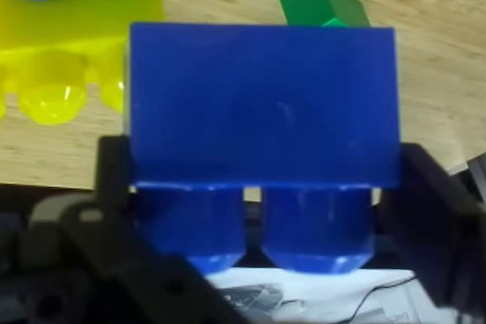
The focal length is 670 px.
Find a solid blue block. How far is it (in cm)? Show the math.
Pixel: (259, 101)
Endpoints: (128, 104), (397, 106)
Apparent size = √((397 − 128)² + (106 − 104)²) = 269 px
Real size ≈ 6.2 cm
Depth = focal length × real size ÷ apparent size = 670 × 6.2 ÷ 269 = 15.4 cm
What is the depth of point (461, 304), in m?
0.131
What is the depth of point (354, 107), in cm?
15.5
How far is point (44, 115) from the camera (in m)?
0.262
